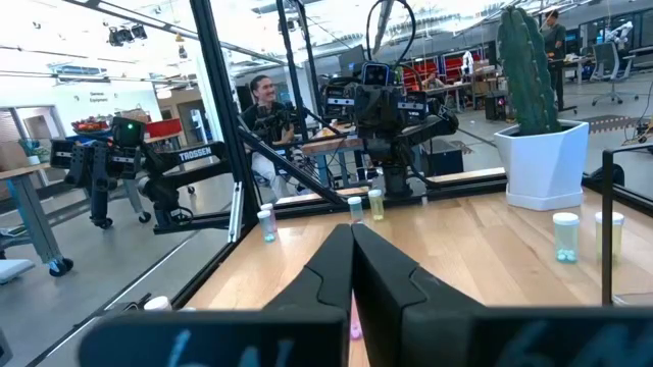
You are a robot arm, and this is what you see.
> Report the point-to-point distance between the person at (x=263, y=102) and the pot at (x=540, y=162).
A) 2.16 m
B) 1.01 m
A
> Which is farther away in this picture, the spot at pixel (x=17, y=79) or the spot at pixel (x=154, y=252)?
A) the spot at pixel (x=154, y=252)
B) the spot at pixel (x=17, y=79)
B
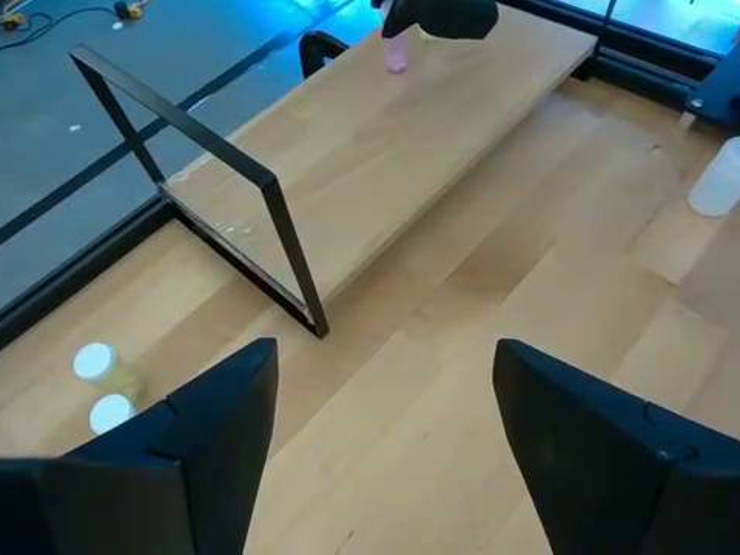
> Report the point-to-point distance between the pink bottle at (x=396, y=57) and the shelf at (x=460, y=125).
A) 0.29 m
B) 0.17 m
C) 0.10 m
C
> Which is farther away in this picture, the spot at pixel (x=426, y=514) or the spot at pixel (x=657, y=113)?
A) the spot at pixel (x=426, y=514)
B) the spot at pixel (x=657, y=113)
B
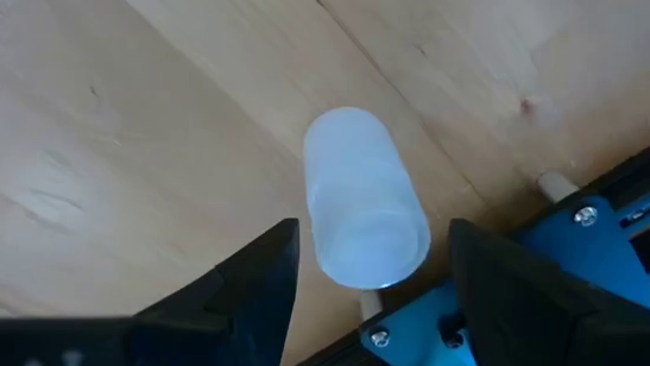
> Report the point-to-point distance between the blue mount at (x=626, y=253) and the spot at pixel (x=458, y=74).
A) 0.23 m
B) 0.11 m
B
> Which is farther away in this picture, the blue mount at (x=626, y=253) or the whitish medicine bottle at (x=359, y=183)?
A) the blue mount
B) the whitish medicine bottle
A
